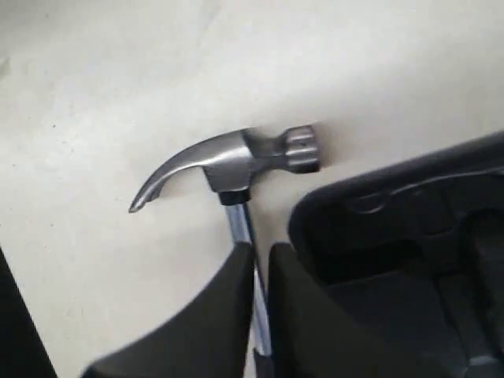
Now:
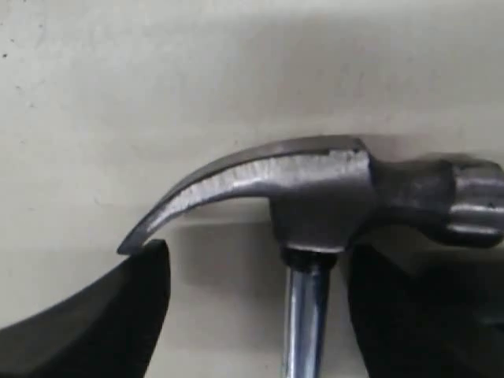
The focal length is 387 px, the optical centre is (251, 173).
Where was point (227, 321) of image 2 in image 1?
[207, 261]
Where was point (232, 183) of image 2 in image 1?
[181, 164]
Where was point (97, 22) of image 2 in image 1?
[101, 98]
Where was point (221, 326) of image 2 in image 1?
[204, 266]
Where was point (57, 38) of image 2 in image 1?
[81, 111]
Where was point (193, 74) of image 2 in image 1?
[156, 114]
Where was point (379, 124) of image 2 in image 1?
[261, 119]
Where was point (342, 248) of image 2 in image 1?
[247, 186]
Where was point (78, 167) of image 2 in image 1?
[102, 182]
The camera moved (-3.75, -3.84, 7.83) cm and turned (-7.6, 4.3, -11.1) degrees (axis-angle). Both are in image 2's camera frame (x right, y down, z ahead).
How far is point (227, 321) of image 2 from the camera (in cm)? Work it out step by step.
Same point in image 1: (207, 261)
Lens distortion: small
Without the rotation = (207, 261) rotated by (7.6, -4.3, 11.1) degrees = (167, 197)
Shift in y = 197 - 321 = -124 px
Pixels from centre = 197 - 173 = 24 px
Depth = (focal length * move down - pixels from centre * move ahead) / shift = (387 * (-3.84) - 24 * 7.83) / (-124) = (-1486.08 - 187.92) / (-124) = -1674 / (-124) = 13.5 cm
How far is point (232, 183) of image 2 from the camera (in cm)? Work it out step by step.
Same point in image 1: (181, 164)
Lens distortion: small
Without the rotation = (181, 164) rotated by (7.6, -4.3, 11.1) degrees = (158, 95)
Shift in y = 95 - 183 = -88 px
Pixels from centre = 95 - 173 = -78 px
Depth = (focal length * move down - pixels from centre * move ahead) / shift = (387 * (-3.84) - (-78) * 7.83) / (-88) = (-1486.08 - (-610.74)) / (-88) = -875.34 / (-88) = 9.9 cm
